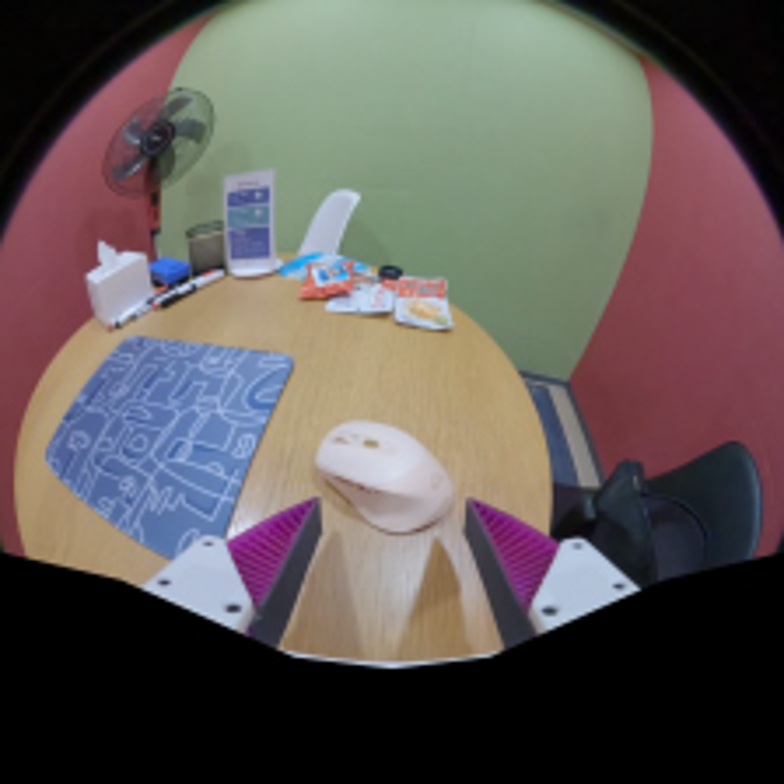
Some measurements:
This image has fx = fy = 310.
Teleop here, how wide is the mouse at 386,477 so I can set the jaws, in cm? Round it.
7 cm
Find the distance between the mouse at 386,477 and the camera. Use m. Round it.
0.20 m
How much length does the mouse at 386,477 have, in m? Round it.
0.10 m
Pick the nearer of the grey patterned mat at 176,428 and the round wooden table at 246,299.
The grey patterned mat
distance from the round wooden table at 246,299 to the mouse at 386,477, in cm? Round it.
38 cm
